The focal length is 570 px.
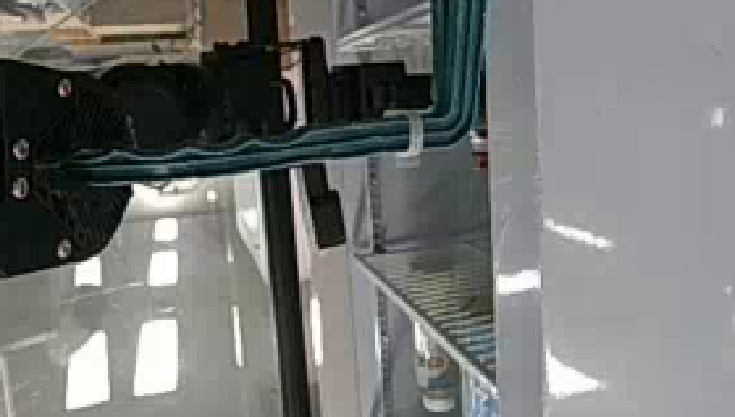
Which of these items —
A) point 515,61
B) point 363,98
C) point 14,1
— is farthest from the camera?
point 14,1

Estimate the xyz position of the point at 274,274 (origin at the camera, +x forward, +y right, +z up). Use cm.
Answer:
(75.4, -12.5, -8.6)

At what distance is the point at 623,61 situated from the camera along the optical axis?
0.270 metres

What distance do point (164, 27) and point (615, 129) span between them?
64.5cm

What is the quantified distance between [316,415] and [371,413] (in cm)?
7.8

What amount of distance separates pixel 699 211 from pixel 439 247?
0.475m

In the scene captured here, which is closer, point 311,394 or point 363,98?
point 363,98

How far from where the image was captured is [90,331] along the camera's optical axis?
29.06 inches

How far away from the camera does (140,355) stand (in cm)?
76.0

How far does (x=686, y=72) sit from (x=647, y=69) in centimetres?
2.2

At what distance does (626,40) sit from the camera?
0.269 m

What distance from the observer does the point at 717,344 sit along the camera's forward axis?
1.029ft

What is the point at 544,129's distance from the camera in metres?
0.265

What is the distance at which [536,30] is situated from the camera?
25.6 centimetres

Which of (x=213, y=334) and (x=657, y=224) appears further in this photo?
(x=213, y=334)

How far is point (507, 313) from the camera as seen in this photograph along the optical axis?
0.990 ft

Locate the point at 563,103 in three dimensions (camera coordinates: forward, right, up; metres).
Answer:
(0.266, 0.088, 0.048)

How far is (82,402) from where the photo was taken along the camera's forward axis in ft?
2.456

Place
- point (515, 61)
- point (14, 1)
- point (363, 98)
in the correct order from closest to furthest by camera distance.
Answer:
point (515, 61) < point (363, 98) < point (14, 1)

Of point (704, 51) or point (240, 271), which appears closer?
point (704, 51)

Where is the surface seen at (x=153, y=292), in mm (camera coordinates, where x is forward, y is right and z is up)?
(753, -289, -114)

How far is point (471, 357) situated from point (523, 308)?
19.0 centimetres

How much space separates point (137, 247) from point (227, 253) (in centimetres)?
11.9
